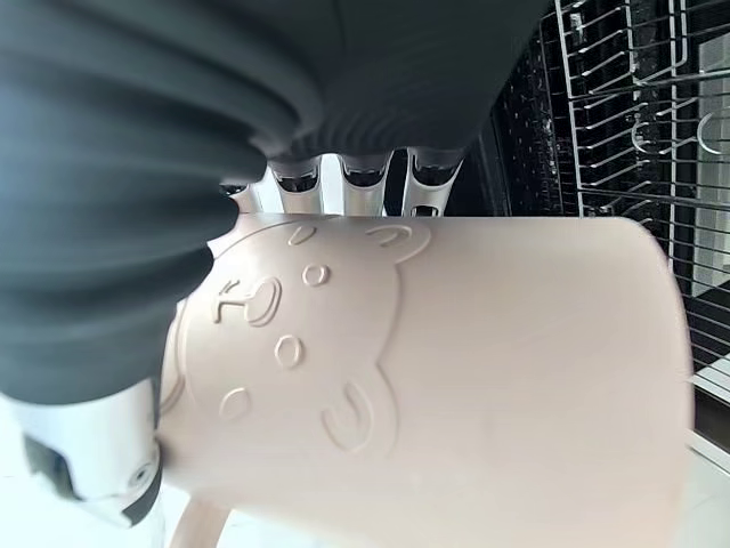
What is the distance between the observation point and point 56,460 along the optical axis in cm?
6.7

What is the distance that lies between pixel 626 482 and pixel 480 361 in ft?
0.102

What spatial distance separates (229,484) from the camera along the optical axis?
0.281ft

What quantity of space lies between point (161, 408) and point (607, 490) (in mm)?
94

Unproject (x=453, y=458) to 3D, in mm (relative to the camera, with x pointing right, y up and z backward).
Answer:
(21, -32, -70)

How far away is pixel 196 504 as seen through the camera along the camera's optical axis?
0.088 metres

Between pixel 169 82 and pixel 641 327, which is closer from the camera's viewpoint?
pixel 169 82

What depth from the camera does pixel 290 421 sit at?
8.0 cm

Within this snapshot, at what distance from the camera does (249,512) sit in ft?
0.288

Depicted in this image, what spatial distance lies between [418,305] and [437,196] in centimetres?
6.8

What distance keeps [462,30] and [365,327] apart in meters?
0.057

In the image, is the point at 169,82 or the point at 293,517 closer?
the point at 169,82

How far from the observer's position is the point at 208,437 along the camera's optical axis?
0.281 feet

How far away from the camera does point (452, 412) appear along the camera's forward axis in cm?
7.1

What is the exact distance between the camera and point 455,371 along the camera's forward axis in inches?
2.85

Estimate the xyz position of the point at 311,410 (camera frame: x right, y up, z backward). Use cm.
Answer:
(-0.8, -2.6, -7.9)

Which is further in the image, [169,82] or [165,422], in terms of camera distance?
[165,422]

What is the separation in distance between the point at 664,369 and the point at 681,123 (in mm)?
432

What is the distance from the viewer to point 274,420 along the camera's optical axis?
0.266 feet

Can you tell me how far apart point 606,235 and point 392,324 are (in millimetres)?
52

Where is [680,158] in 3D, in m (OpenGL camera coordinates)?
(0.342, 0.138, -0.369)
